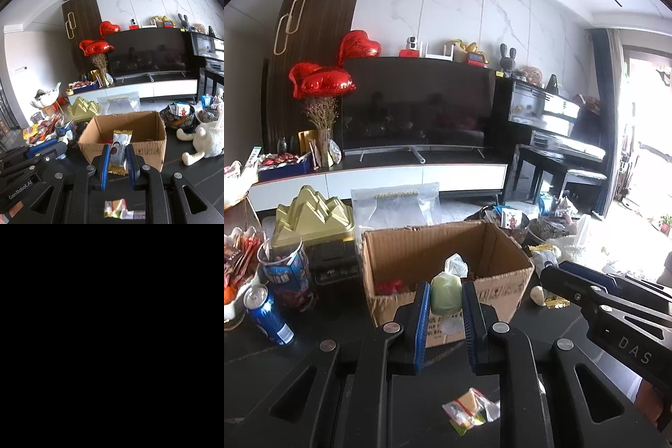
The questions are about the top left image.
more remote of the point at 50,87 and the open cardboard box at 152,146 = the point at 50,87
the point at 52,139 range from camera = 14.9 cm
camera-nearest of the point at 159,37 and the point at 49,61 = the point at 159,37
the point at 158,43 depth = 118.6 cm
